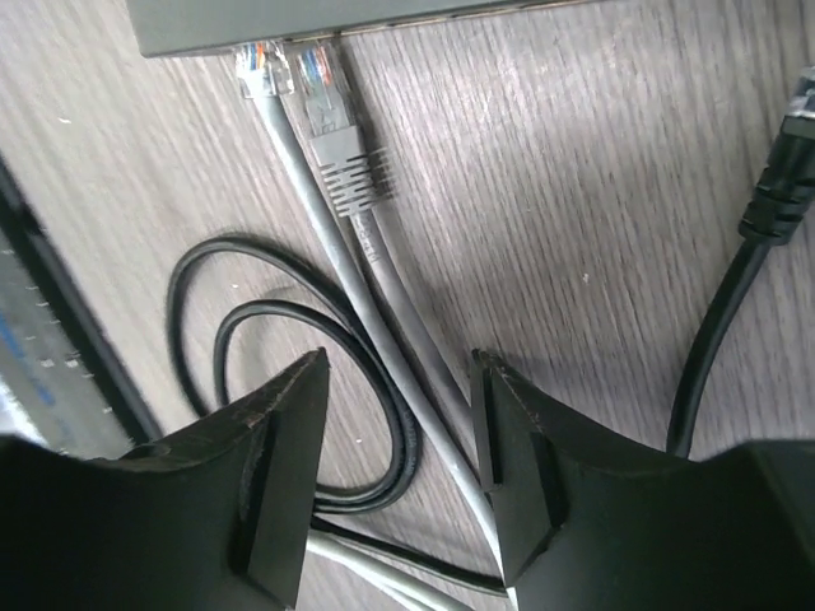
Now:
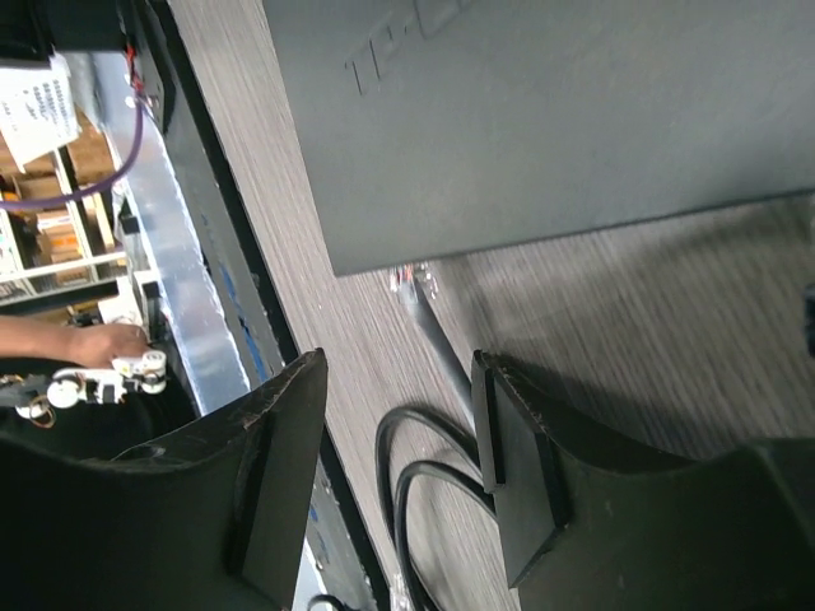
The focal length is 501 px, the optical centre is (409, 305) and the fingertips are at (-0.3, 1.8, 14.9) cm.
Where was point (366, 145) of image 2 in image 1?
out of view
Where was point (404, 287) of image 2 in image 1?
[258, 72]
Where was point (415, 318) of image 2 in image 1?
[269, 120]
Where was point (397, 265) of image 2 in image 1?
[257, 41]
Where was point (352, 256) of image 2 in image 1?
[178, 26]
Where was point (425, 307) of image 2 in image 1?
[279, 106]
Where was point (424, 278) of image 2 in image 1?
[279, 63]
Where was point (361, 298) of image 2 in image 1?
[145, 106]
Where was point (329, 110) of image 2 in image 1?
out of view
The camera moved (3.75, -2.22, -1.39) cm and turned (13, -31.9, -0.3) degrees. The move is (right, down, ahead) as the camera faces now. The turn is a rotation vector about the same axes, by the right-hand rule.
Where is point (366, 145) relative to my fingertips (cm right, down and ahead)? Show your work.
Same point in image 1: out of view, so can't triangulate
Depth by eye: about 13.0 cm
Right of the camera = (x - centre x) * depth / focal length = (366 - 409) * 13.0 / 501 = -1.1 cm
Down from the camera = (y - centre y) * depth / focal length = (145 - 305) * 13.0 / 501 = -4.2 cm
Offset = (right, down, depth) - fingertips = (-1.1, -4.2, 13.0) - (-0.3, 1.8, 14.9) = (-0.8, -6.0, -1.9) cm
Between the fingers? no
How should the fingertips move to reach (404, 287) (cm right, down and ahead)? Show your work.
Same point in image 1: (258, 72)
Lens distortion: small
Corrected for the turn = (258, 72) rotated by (-13, 31.9, 0.3) degrees = (547, 202)
Parallax in x = 547 - 404 = 143 px
Pixels from centre = 547 - 409 = 138 px
Depth = (focal length * move right - pixels from centre * move ahead) / parallax = (501 * 3.75 - 138 * (-1.39)) / 143 = (1878.75 - (-191.82)) / 143 = 2070.57 / 143 = 14.5 cm
Right of the camera = (x - centre x) * depth / focal length = (404 - 409) * 14.5 / 501 = -0.1 cm
Down from the camera = (y - centre y) * depth / focal length = (287 - 305) * 14.5 / 501 = -0.5 cm
Offset = (right, down, depth) - fingertips = (-0.1, -0.5, 14.5) - (-0.3, 1.8, 14.9) = (0.2, -2.3, -0.4) cm
Between the fingers? no
